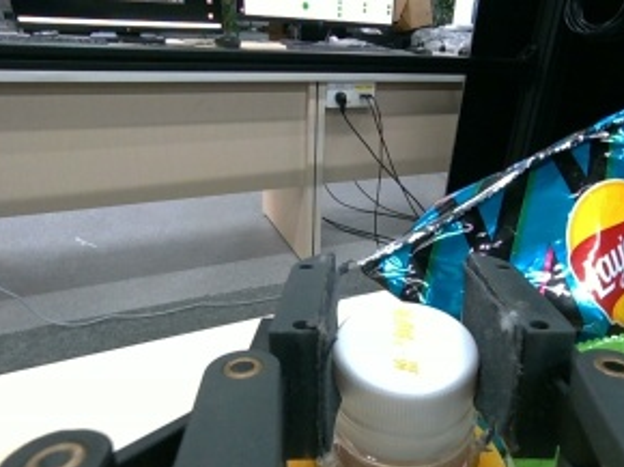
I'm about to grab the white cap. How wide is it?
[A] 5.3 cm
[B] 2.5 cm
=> [B] 2.5 cm
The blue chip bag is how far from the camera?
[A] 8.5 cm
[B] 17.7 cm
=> [B] 17.7 cm
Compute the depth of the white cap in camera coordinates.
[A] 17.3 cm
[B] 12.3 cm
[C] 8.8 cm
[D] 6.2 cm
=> [C] 8.8 cm
